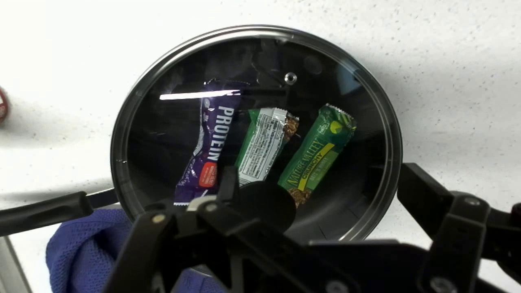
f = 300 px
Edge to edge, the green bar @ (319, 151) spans 40 mm.
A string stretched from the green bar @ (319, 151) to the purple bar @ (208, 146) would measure 118 mm.
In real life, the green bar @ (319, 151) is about 104 mm long.
